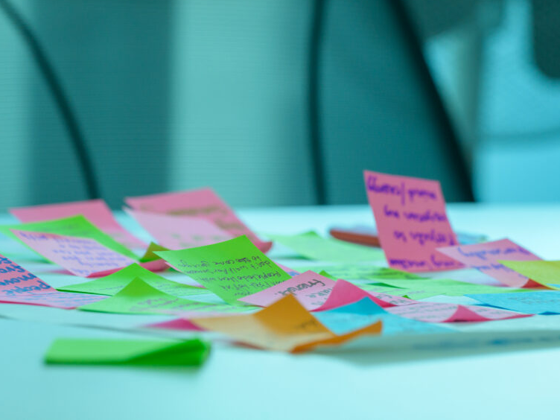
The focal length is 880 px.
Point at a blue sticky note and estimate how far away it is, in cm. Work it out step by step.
Pixel: (369, 316)
Edge pixels: (313, 313), (451, 330)
Size in pixels = √((451 − 313)² + (330 − 313)²) = 139 px
Actual size ≈ 6.0 cm
Distance from the camera = focal length × actual size ÷ size in pixels = 880 × 6.0 ÷ 139 = 38.0 cm
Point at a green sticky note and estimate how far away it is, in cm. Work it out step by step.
Pixel: (156, 302)
Edge pixels: (77, 307), (252, 309)
Size in pixels = √((252 − 77)² + (309 − 307)²) = 175 px
Actual size ≈ 8.3 cm
Distance from the camera = focal length × actual size ÷ size in pixels = 880 × 8.3 ÷ 175 = 41.7 cm
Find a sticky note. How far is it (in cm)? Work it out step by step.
Pixel: (282, 328)
Edge pixels: (191, 319), (378, 333)
Size in pixels = √((378 − 191)² + (333 − 319)²) = 188 px
Actual size ≈ 7.9 cm
Distance from the camera = focal length × actual size ÷ size in pixels = 880 × 7.9 ÷ 188 = 37.0 cm
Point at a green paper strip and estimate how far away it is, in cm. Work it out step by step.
Pixel: (127, 352)
Edge pixels: (46, 352), (208, 352)
Size in pixels = 208 − 46 = 162 px
Actual size ≈ 6.3 cm
Distance from the camera = focal length × actual size ÷ size in pixels = 880 × 6.3 ÷ 162 = 34.2 cm
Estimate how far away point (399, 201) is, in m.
0.623
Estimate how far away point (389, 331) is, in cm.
36.5
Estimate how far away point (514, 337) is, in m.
0.384
